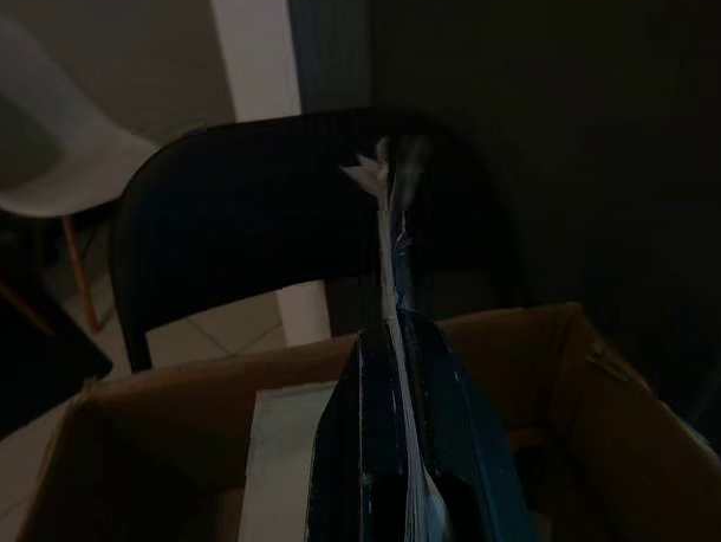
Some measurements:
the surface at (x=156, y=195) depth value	43.1 cm.
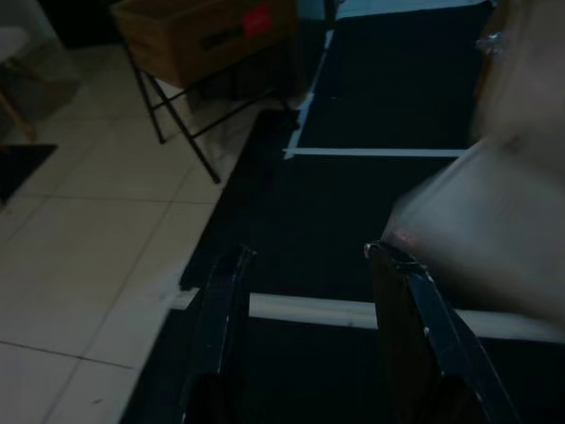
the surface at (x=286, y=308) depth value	92.7 cm.
